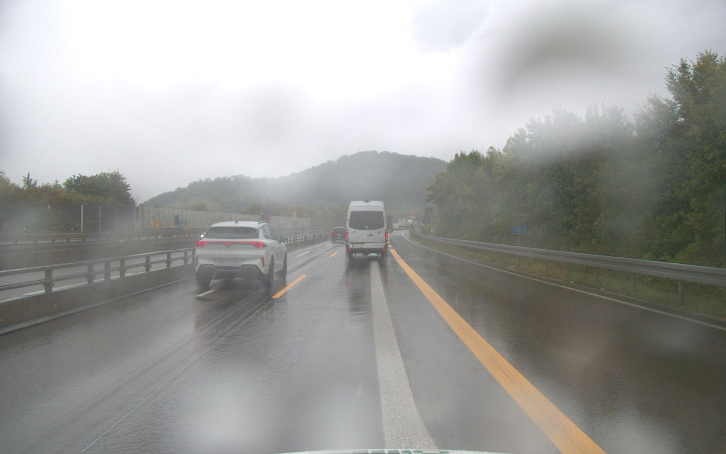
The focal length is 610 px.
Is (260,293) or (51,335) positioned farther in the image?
(260,293)

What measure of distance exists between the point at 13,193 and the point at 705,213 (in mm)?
67928

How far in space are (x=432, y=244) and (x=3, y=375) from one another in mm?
44611

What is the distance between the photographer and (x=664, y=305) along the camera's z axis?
12291 mm

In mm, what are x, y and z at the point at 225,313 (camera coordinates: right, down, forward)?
(-3221, 1931, 13741)

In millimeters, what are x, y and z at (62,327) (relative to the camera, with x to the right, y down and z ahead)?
(-5022, 1619, 10000)

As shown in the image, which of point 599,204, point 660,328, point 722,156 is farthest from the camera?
point 599,204

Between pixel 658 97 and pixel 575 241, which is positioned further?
pixel 575 241

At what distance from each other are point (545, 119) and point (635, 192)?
1073 cm

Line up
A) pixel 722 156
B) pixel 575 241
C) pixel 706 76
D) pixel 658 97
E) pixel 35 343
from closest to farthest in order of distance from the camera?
pixel 35 343
pixel 722 156
pixel 706 76
pixel 658 97
pixel 575 241

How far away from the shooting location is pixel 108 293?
39.3 ft

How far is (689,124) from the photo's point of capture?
2024 centimetres

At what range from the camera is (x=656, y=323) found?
515 inches

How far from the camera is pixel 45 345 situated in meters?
9.84

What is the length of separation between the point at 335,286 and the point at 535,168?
41.7 ft

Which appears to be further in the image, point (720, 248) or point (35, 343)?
point (720, 248)

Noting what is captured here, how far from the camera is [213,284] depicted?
45.5 ft

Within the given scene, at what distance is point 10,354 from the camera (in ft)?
27.9

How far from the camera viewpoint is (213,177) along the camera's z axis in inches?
546

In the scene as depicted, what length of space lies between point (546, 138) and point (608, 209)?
7.66m

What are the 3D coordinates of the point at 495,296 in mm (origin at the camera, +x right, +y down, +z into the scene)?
(4940, 2734, 23823)

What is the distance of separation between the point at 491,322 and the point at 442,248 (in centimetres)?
2054

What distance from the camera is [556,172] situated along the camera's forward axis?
30.3 metres
